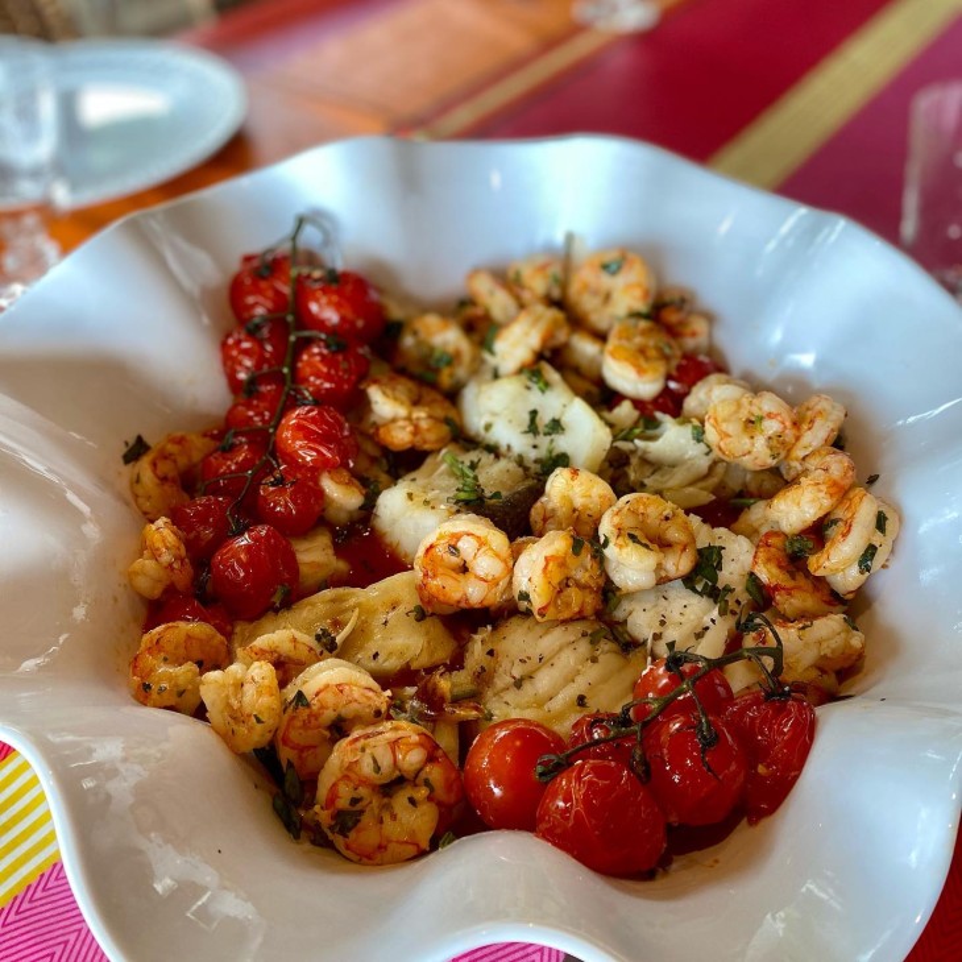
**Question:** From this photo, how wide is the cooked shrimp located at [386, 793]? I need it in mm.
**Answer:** Approximately 40 mm.

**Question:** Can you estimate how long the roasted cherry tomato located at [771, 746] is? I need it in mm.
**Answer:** Maybe 34 mm.

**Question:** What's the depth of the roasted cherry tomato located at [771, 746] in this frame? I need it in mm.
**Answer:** Close to 424 mm.

